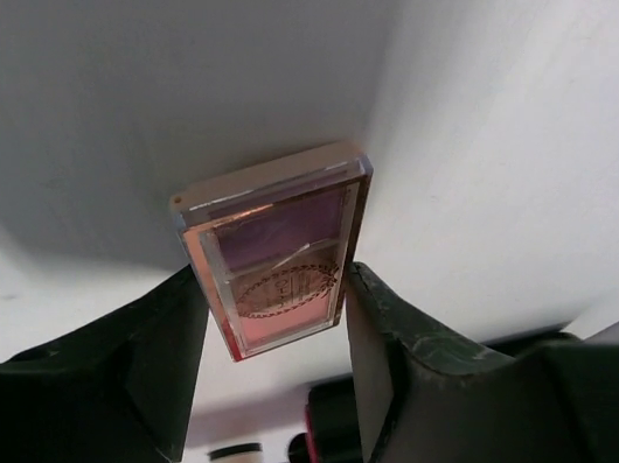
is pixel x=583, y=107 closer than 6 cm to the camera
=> No
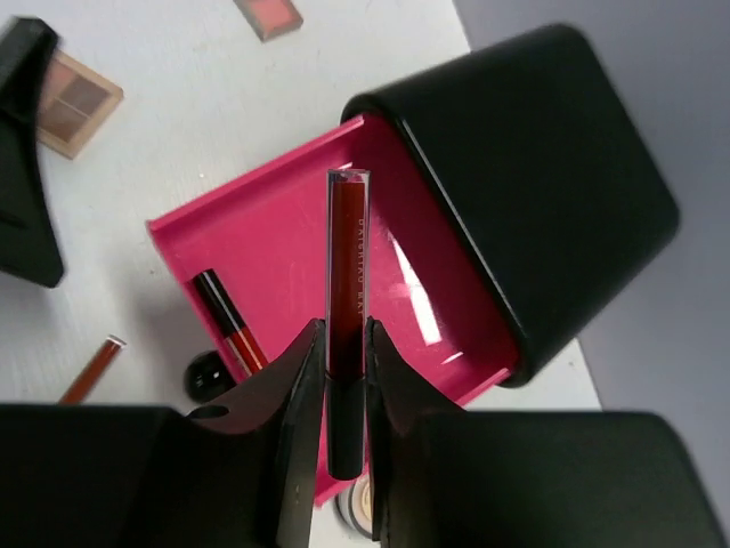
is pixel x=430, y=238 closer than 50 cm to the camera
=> Yes
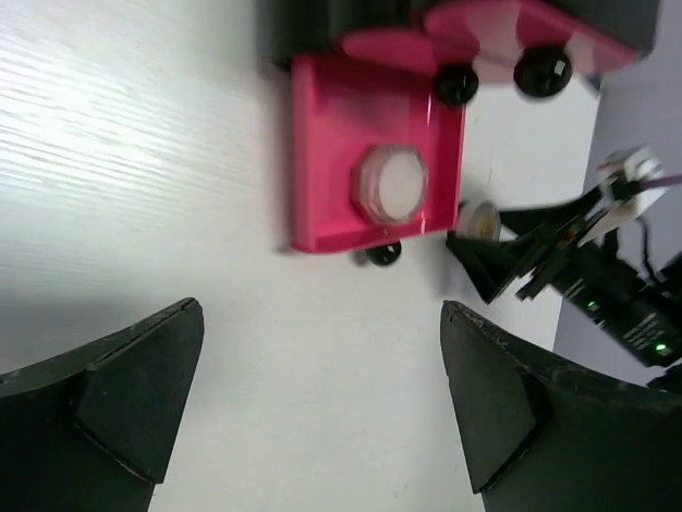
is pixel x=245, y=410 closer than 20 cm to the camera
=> No
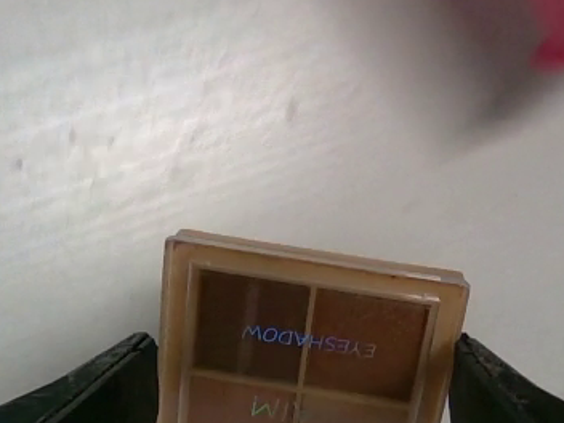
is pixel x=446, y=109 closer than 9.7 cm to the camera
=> No
